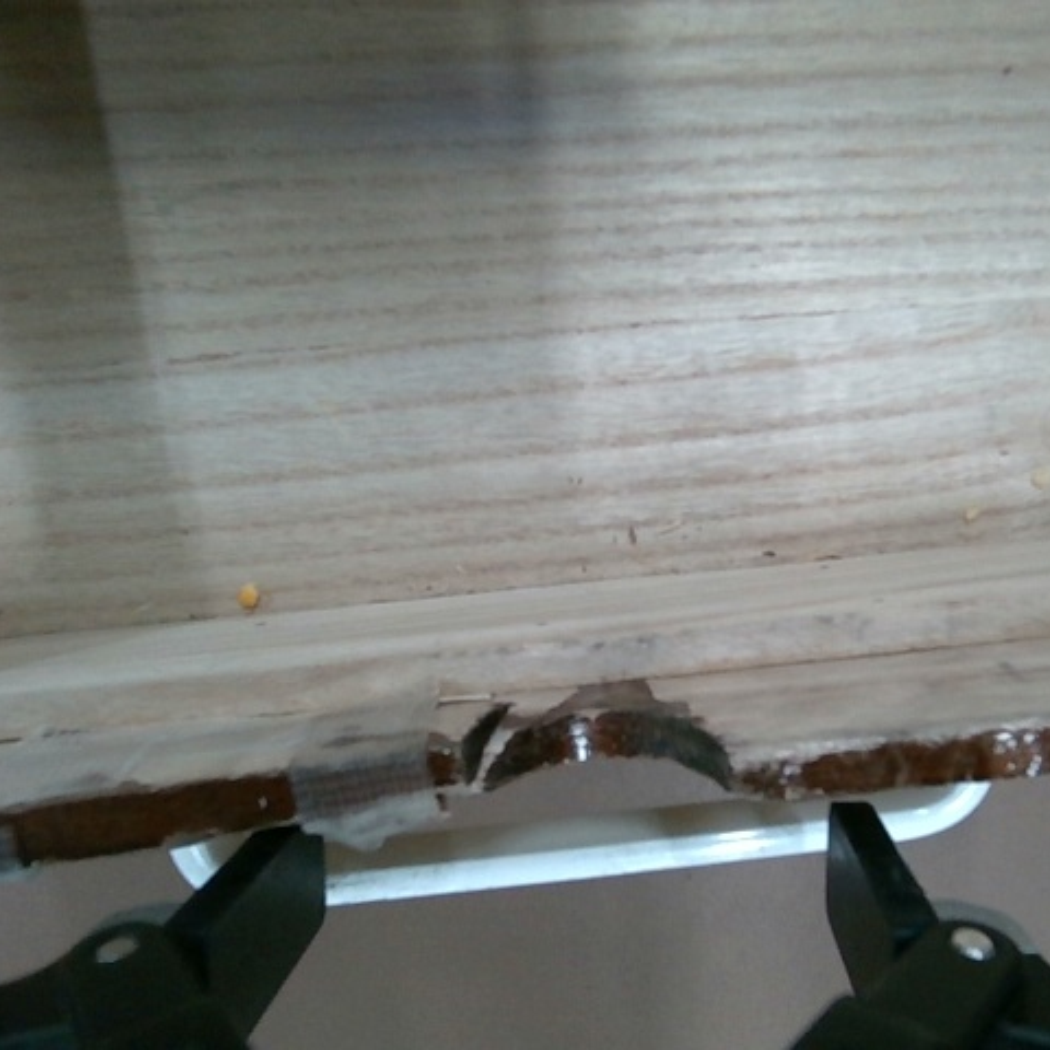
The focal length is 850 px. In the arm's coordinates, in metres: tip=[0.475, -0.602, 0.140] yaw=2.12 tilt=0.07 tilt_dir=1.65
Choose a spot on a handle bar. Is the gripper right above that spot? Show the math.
Handle bar: pixel (578, 845)
Where the gripper would land: (574, 770)
Offset right in the picture ≈ 0.001 m
Offset up in the picture ≈ -0.009 m
Picture right, in the arm's axes = (cos(yaw), sin(yaw)) = (cos(2.12), sin(2.12)) = (-0.522, 0.853)
Picture up, in the arm's axes = (-sin(yaw), cos(yaw)) = (-0.853, -0.522)
Move = offset right * picture right + offset up * picture up = 0.001 * (-0.522, 0.853) + (-0.009) * (-0.853, -0.522) = (0.007, 0.006) m
Goal = tip + move = (0.475, -0.602) + (0.007, 0.006) = (0.482, -0.596) m
Length of the move = sqrt(0.007^2 + 0.006^2) = 0.009 m
Lined up (within 0.02 m)? 0.009 < 0.02, so yes
